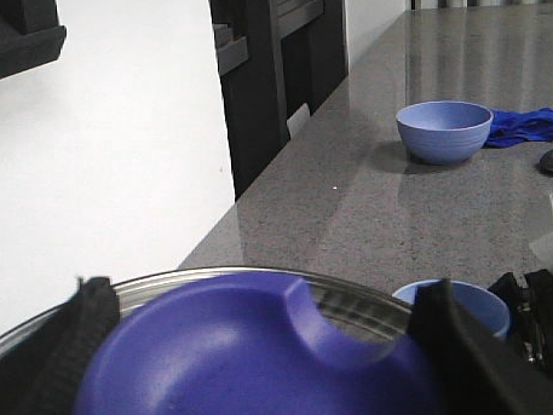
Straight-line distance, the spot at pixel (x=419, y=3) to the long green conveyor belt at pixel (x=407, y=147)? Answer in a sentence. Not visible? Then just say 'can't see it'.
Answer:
can't see it
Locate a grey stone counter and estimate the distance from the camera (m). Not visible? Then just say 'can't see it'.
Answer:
(x=389, y=217), 0.793 metres
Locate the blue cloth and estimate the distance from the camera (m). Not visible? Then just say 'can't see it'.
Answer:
(x=534, y=125), 0.989 metres
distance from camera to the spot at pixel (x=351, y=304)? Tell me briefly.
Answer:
Approximately 0.182 metres.
